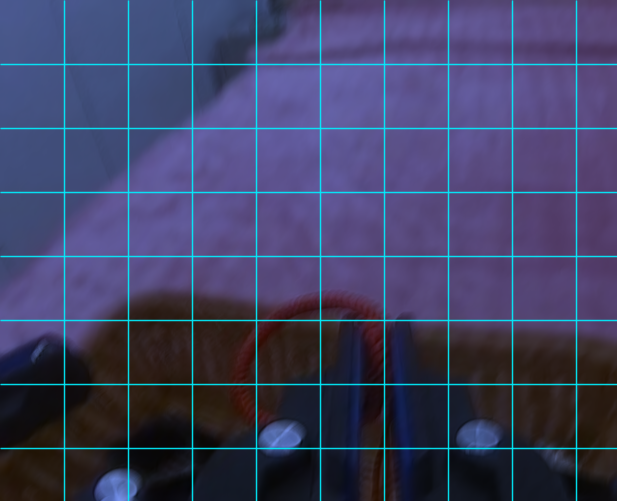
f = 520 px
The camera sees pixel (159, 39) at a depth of 149 cm.
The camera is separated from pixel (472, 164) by 47 cm.
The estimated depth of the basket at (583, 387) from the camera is 20 cm.
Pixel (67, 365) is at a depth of 14 cm.
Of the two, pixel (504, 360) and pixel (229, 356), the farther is pixel (229, 356).
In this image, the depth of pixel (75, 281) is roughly 45 cm.
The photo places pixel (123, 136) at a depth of 143 cm.
